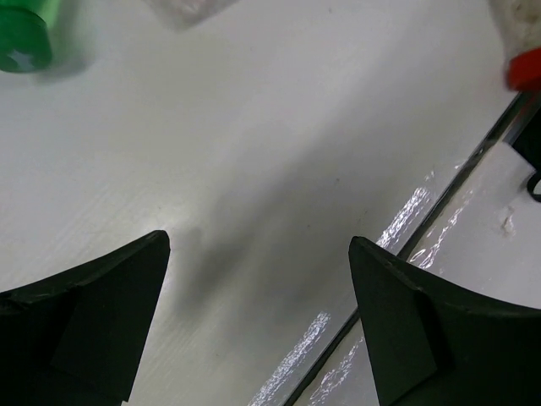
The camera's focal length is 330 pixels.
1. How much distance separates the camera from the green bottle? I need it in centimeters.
About 16.4 centimetres.
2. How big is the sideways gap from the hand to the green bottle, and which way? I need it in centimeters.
11.6 centimetres left.
